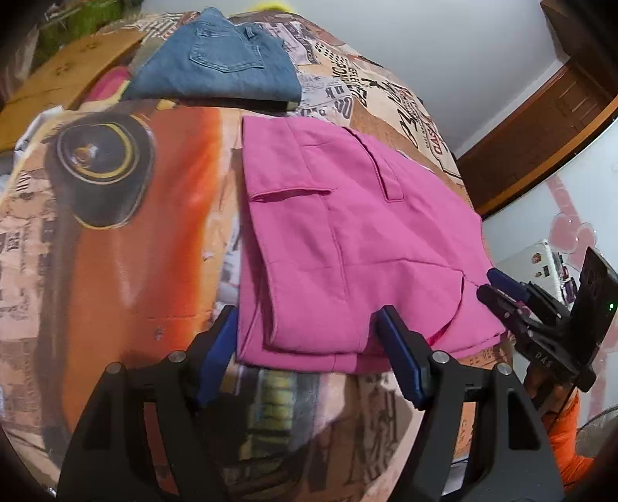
- measured depth of the printed bed cover @ [116, 231]: 5 inches
- point [404, 85] camera distance: 23 inches
- point [125, 214] depth estimate: 5 inches
- nearest to cam (point [376, 217]|point [311, 337]): point [311, 337]
- distance camera to point [223, 284]: 5 inches
- sensor-to-point [353, 246] distance: 5 inches
- 3D dist the printed bed cover @ [116, 231] to point [140, 253]: 1 inch
